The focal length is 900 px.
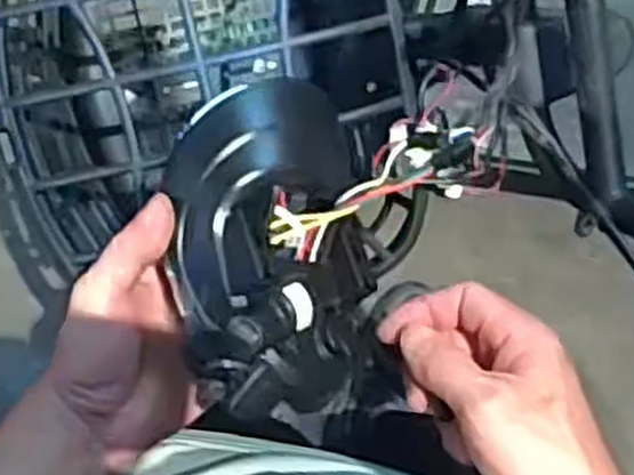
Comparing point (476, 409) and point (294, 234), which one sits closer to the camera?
point (476, 409)

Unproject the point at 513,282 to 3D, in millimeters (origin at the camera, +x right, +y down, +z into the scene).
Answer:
(307, 71, 1403)

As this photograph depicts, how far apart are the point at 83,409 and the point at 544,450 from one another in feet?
0.744

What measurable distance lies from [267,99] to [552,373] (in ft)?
0.653

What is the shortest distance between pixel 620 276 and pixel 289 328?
119.7 cm

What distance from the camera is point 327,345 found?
0.453 m

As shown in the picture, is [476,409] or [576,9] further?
[576,9]

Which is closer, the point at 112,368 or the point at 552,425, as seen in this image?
the point at 552,425

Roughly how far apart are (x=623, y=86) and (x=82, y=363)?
1025 mm

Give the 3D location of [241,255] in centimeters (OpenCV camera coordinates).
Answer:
(-3.5, 0.8, 42.5)

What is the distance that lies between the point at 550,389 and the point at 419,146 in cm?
14.3

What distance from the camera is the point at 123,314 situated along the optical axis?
450 mm

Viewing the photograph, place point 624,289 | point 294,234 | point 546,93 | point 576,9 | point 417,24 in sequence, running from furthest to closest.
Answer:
1. point 624,289
2. point 417,24
3. point 546,93
4. point 576,9
5. point 294,234

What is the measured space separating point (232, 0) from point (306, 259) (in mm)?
472

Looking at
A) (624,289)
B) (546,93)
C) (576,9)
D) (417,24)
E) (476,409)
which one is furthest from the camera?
(624,289)

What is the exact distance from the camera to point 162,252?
1.431ft

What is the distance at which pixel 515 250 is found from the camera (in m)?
1.395

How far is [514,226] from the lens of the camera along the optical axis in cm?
138.9

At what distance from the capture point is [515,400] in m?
0.374

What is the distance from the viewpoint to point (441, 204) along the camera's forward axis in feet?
4.641

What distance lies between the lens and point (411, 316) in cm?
43.6

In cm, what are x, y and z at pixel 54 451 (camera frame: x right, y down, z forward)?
(-12.3, 10.1, 43.1)

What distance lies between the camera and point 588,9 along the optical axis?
498mm
